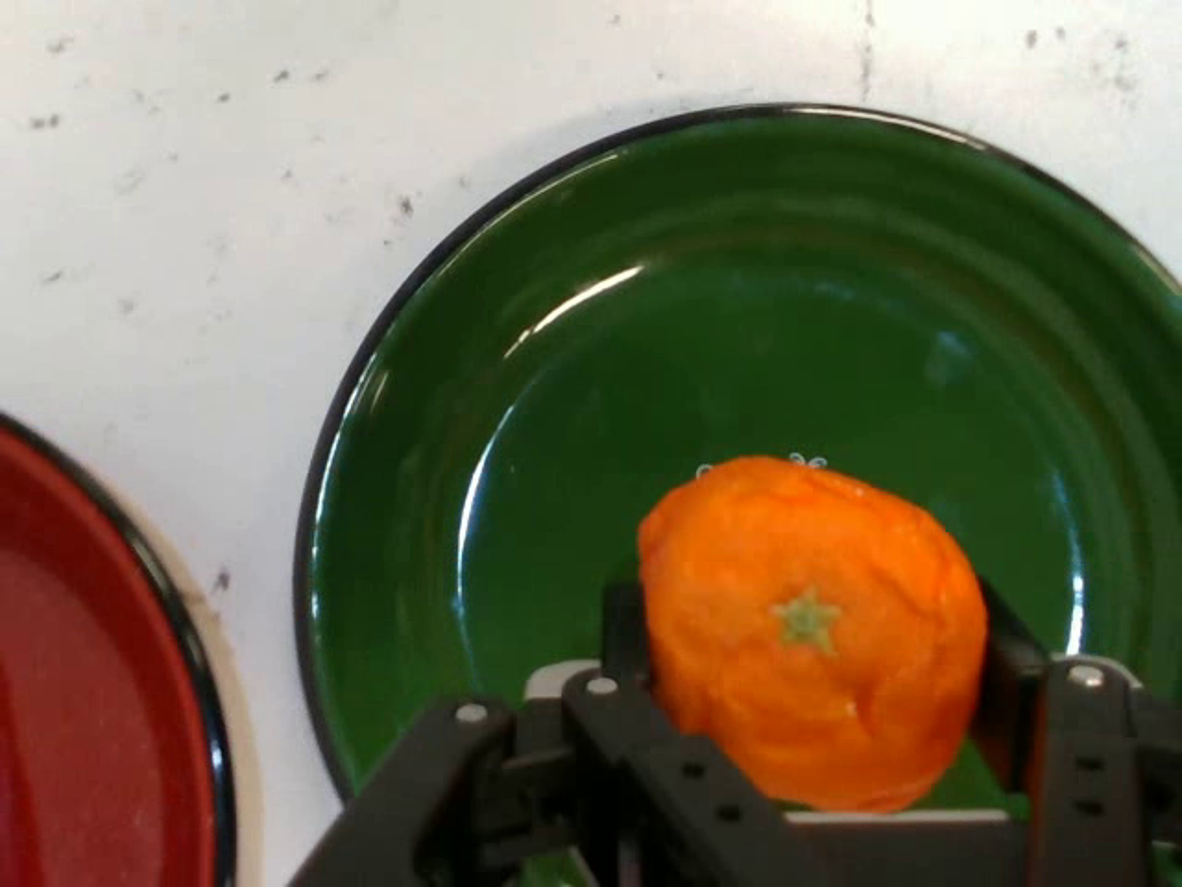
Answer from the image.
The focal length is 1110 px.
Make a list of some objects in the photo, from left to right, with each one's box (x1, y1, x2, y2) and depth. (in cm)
1. red plate: [0, 414, 235, 887], 29.2 cm
2. green plate: [296, 107, 1182, 796], 29.5 cm

